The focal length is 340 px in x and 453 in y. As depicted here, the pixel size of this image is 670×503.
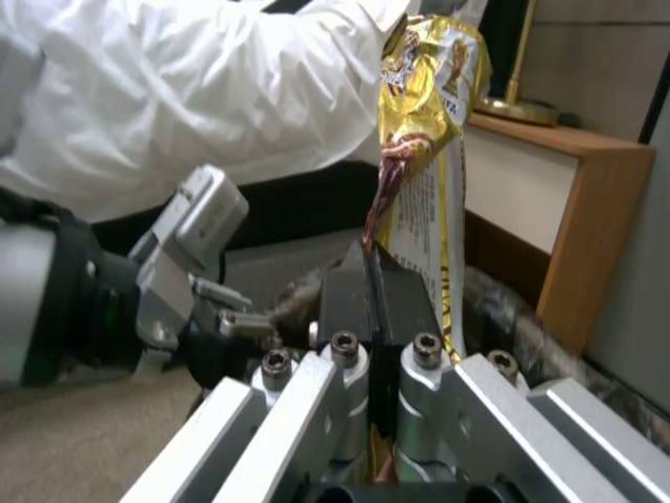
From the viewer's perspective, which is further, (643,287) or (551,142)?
(643,287)

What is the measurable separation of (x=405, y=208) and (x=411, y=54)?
2.04 inches

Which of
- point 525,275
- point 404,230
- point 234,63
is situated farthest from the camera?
point 525,275

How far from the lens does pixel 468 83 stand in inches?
5.87

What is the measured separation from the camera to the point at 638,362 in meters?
0.836

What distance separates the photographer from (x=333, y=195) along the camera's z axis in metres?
0.818

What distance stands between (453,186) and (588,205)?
0.671 m

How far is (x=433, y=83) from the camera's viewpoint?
0.475 feet

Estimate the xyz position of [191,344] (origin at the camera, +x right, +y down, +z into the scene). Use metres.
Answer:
(-0.099, 0.048, 0.234)

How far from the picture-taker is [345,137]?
2.250 feet

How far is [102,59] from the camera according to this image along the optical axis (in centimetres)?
46.4

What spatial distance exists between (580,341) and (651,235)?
0.827 feet

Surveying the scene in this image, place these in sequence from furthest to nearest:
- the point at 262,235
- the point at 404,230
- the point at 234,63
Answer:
1. the point at 262,235
2. the point at 234,63
3. the point at 404,230

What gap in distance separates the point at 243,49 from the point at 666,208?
36.72 inches

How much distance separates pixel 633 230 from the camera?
80.4cm

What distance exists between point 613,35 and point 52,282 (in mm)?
1081

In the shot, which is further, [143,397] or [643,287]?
[643,287]

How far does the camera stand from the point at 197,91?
20.93 inches

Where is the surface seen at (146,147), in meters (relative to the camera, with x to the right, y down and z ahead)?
(-0.295, -0.123, 0.527)

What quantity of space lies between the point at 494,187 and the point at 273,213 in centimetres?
48.9

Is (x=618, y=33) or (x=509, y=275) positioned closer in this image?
(x=618, y=33)

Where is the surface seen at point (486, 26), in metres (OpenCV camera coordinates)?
(0.444, -0.496, 0.981)

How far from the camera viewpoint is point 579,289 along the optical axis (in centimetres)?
76.7
